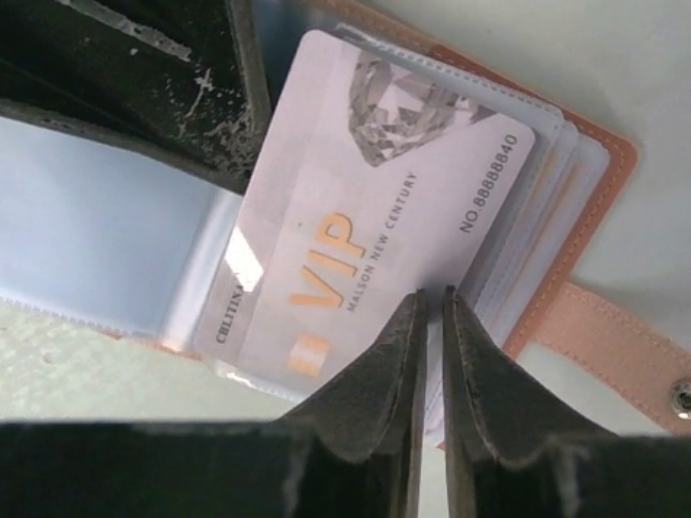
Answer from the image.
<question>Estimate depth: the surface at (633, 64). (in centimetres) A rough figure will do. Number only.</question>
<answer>14</answer>
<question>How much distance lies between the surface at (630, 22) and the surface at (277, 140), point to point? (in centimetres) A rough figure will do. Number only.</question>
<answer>9</answer>
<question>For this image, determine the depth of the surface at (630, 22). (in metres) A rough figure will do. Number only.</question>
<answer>0.14</answer>
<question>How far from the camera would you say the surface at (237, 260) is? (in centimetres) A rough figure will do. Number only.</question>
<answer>15</answer>
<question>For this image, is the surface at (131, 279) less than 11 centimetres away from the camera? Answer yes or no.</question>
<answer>No</answer>
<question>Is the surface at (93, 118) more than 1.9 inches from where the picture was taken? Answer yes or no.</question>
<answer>Yes</answer>
